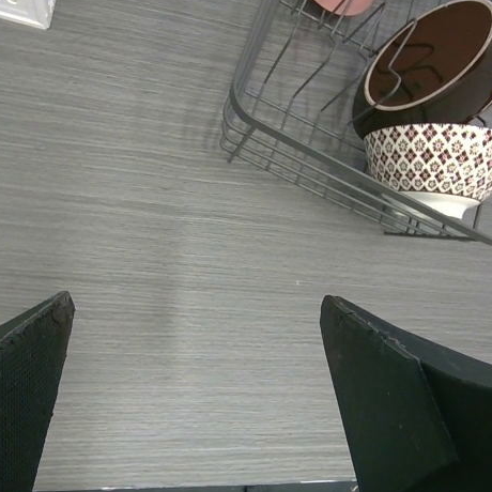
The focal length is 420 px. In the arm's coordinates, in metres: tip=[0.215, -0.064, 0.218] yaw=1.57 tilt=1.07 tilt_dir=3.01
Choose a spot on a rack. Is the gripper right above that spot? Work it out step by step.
Rack: at (332, 65)
Going straight down, the gripper lands at: (144, 318)
Offset right in the picture ≈ 0.184 m
Offset up in the picture ≈ 0.258 m
Picture right, in the arm's axes = (cos(yaw), sin(yaw)) = (cos(1.57), sin(1.57)) = (0.001, 1.000)
Picture up, in the arm's axes = (-sin(yaw), cos(yaw)) = (-1.000, 0.001)
Move = offset right × picture right + offset up × picture up = 0.184 × (0.001, 1.000) + 0.258 × (-1.000, 0.001) = (-0.258, 0.184) m
Goal = tip + move = (0.215, -0.064) + (-0.258, 0.184) = (-0.043, 0.120) m
Length of the move = √((-0.258)² + 0.184²) = 0.317 m
Lined up (within 0.02 m)? 0.317 ≥ 0.02, so no
